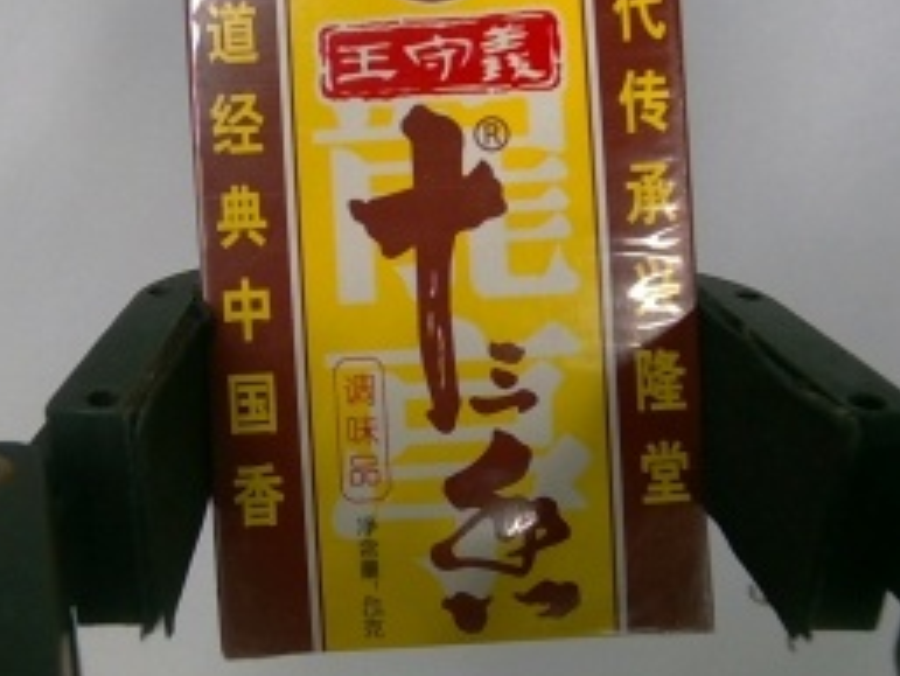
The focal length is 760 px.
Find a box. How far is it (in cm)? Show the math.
Pixel: (442, 148)
Endpoints: (204, 259), (687, 234)
Size in pixels = sqrt((687 - 204)**2 + (259 - 234)**2) = 484 px
Physical size ~ 5.2 cm
Distance from the camera = focal length * physical size / size in pixels = 760 * 5.2 / 484 = 8.2 cm
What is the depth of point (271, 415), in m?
0.082
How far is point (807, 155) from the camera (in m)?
0.155
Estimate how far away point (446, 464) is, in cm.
8.1
